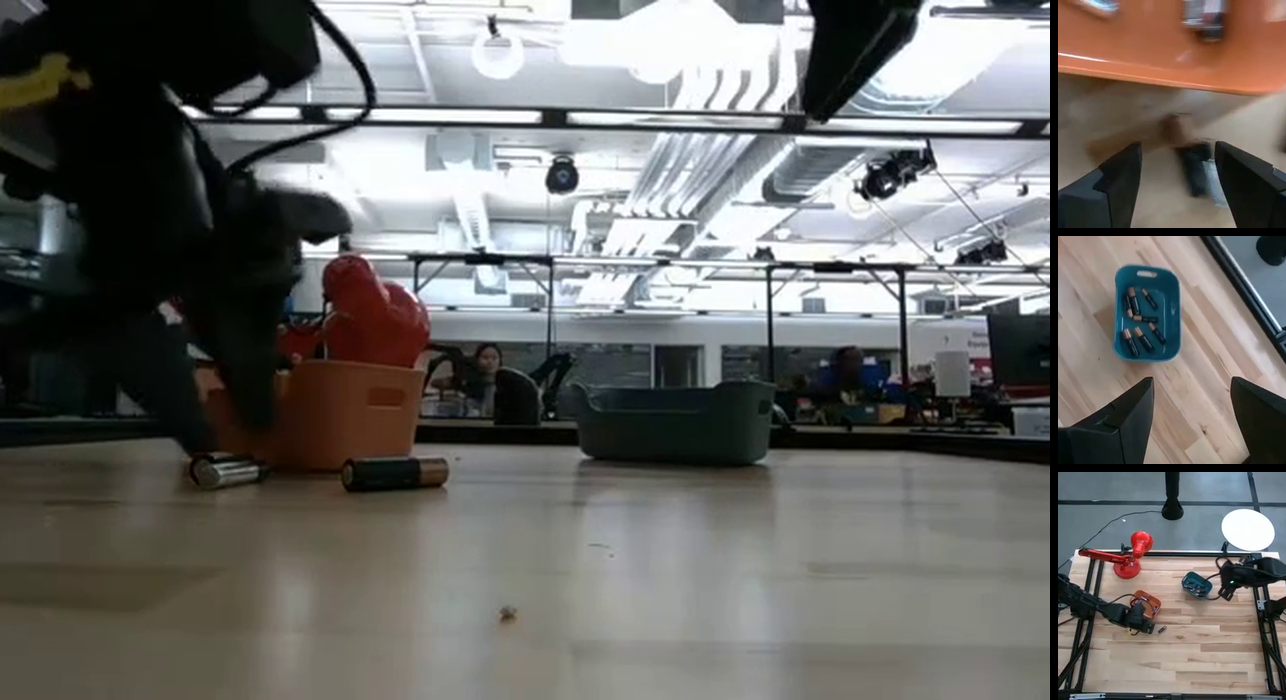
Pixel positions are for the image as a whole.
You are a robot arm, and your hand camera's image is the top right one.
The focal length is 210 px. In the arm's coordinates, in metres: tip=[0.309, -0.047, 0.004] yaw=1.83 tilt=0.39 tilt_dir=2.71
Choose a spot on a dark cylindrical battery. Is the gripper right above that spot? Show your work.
Dark cylindrical battery: at (1192, 168)
Spot straight below the gripper: (1172, 145)
Offset right in the image ~ 0.011 m
Offset up in the image ~ -0.013 m
Image right, in the arm's axes = (cos(yaw), sin(yaw)) = (cos(1.83), sin(1.83)) = (-0.256, 0.967)
Image up, in the arm's axes = (-sin(yaw), cos(yaw)) = (-0.967, -0.256)
Move = offset right * image right + offset up * image up = 0.011 * (-0.256, 0.967) + (-0.013) * (-0.967, -0.256) = (0.010, 0.014) m
Goal = tip + move = (0.309, -0.047) + (0.010, 0.014) = (0.319, -0.033) m
Distance to move = sqrt(0.010**2 + 0.014**2) = 0.017 m
Lined up (within 0.02 m)? 0.017 < 0.02, so yes
